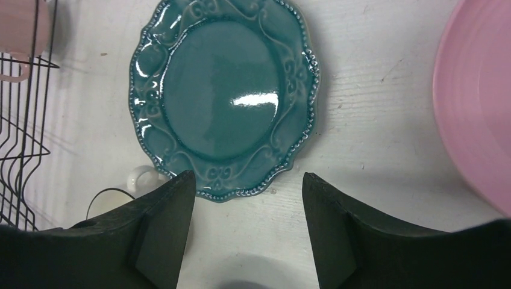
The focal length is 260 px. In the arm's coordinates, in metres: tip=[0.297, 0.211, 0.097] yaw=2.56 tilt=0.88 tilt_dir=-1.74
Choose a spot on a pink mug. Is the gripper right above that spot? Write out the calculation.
Pink mug: at (20, 15)
Where the gripper would land: (286, 160)
Error right in the image ≈ -0.314 m
Error up in the image ≈ 0.154 m
Image right, in the arm's axes = (cos(yaw), sin(yaw)) = (cos(2.56), sin(2.56)) = (-0.836, 0.549)
Image up, in the arm's axes = (-sin(yaw), cos(yaw)) = (-0.549, -0.836)
Move = error right · image right + error up · image up = -0.314 · (-0.836, 0.549) + 0.154 · (-0.549, -0.836) = (0.178, -0.301) m
Goal = tip + move = (0.297, 0.211) + (0.178, -0.301) = (0.475, -0.090) m
Length of the move = √(0.178² + (-0.301)²) = 0.350 m
Lined up (within 0.02 m)? 0.350 ≥ 0.02, so no
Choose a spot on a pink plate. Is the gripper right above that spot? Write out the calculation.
Pink plate: at (472, 65)
Where the gripper would land: (286, 160)
Error right in the image ≈ 0.120 m
Error up in the image ≈ 0.067 m
Image right, in the arm's axes = (cos(yaw), sin(yaw)) = (cos(2.56), sin(2.56)) = (-0.836, 0.549)
Image up, in the arm's axes = (-sin(yaw), cos(yaw)) = (-0.549, -0.836)
Move = error right · image right + error up · image up = 0.120 · (-0.836, 0.549) + 0.067 · (-0.549, -0.836) = (-0.137, 0.010) m
Goal = tip + move = (0.297, 0.211) + (-0.137, 0.010) = (0.160, 0.221) m
Length of the move = √((-0.137)² + 0.010²) = 0.137 m
Lined up (within 0.02 m)? 0.137 ≥ 0.02, so no
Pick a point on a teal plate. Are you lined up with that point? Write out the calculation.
Teal plate: at (224, 68)
Where the gripper would land: (286, 160)
Error right in the image ≈ -0.067 m
Error up in the image ≈ 0.079 m
Image right, in the arm's axes = (cos(yaw), sin(yaw)) = (cos(2.56), sin(2.56)) = (-0.836, 0.549)
Image up, in the arm's axes = (-sin(yaw), cos(yaw)) = (-0.549, -0.836)
Move = error right · image right + error up · image up = -0.067 · (-0.836, 0.549) + 0.079 · (-0.549, -0.836) = (0.013, -0.103) m
Goal = tip + move = (0.297, 0.211) + (0.013, -0.103) = (0.310, 0.108) m
Length of the move = √(0.013² + (-0.103)²) = 0.104 m
Lined up (within 0.02 m)? 0.104 ≥ 0.02, so no
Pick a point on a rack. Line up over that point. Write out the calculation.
Rack: at (23, 141)
Where the gripper would land: (286, 160)
Error right in the image ≈ -0.383 m
Error up in the image ≈ 0.002 m
Image right, in the arm's axes = (cos(yaw), sin(yaw)) = (cos(2.56), sin(2.56)) = (-0.836, 0.549)
Image up, in the arm's axes = (-sin(yaw), cos(yaw)) = (-0.549, -0.836)
Move = error right · image right + error up · image up = -0.383 · (-0.836, 0.549) + 0.002 · (-0.549, -0.836) = (0.319, -0.212) m
Goal = tip + move = (0.297, 0.211) + (0.319, -0.212) = (0.616, -0.001) m
Length of the move = √(0.319² + (-0.212)²) = 0.383 m
Already lined up (within 0.02 m)? 0.383 ≥ 0.02, so no
